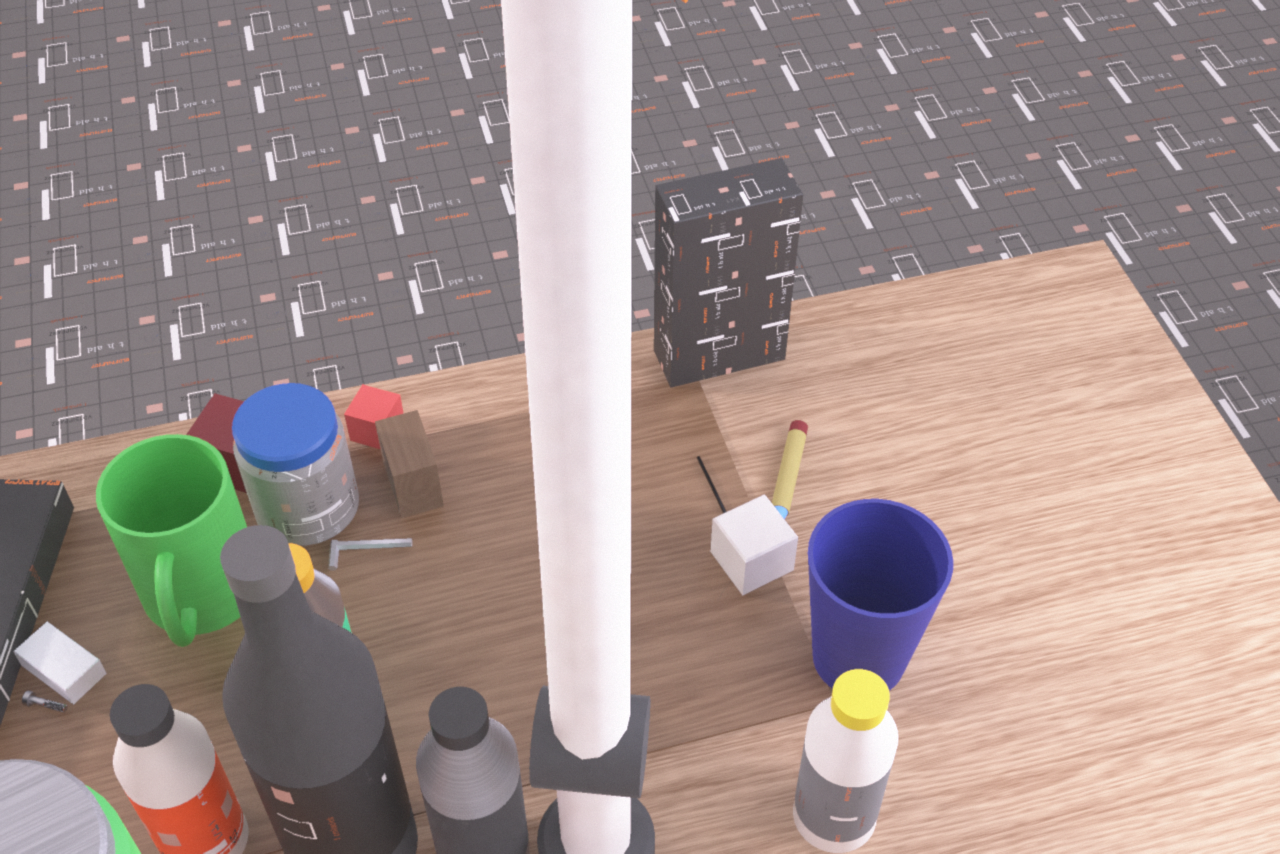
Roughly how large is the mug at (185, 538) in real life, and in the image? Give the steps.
Physical size ~ 13.2 cm
Edge pixels: (141, 441), (225, 625)
Size in pixels = sqrt((225 - 141)**2 + (625 - 441)**2) = 202 px
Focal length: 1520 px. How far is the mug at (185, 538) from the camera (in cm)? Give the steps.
Depth = focal length * physical size / size in pixels = 1520 * 13.2 / 202 = 99.3 cm
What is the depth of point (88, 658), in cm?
96.2
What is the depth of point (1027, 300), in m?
1.19
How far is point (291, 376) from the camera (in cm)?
220.5
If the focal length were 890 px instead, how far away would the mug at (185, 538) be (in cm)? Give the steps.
Depth = focal length * physical size / size in pixels = 890 * 13.2 / 202 = 58.2 cm
